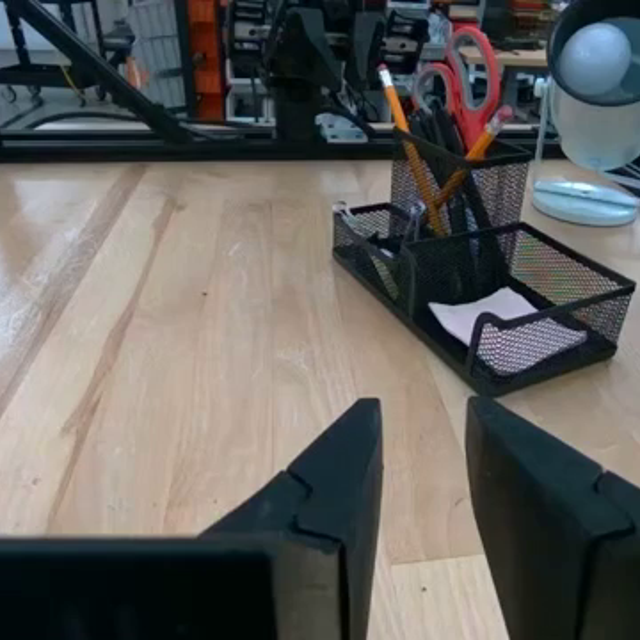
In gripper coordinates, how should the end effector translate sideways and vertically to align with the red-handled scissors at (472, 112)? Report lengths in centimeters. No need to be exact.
right 7, then up 5
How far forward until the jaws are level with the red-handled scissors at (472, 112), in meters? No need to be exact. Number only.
0.35
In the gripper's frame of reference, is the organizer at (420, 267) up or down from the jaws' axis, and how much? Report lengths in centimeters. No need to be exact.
down 4
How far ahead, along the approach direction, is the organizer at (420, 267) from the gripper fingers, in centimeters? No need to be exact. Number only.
26
